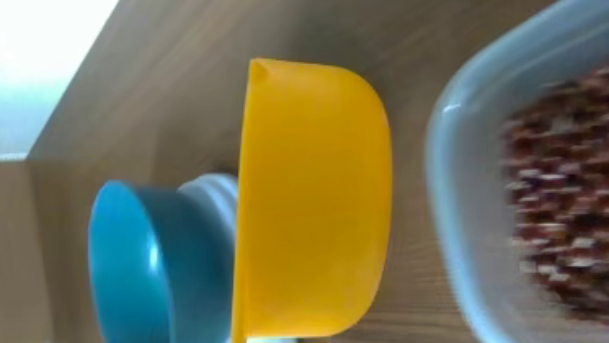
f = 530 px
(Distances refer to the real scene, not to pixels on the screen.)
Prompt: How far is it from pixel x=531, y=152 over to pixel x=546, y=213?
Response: 2 centimeters

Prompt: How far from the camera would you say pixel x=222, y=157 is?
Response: 46 centimeters

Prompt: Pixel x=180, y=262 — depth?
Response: 34 centimeters

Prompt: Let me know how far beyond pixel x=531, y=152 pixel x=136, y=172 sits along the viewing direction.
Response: 42 centimeters

